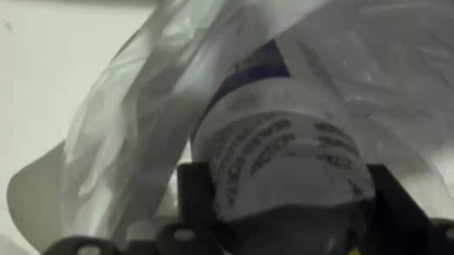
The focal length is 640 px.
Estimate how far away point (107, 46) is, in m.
0.228
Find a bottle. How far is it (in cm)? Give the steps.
Pixel: (272, 141)
Edges: (213, 184), (350, 135)
Apparent size = √((350 - 213)² + (184 - 135)²) = 145 px
Actual size ≈ 3.4 cm
Depth = focal length · actual size / apparent size = 640 · 3.4 / 145 = 15.0 cm
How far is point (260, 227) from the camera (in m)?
0.143
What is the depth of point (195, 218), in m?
0.136
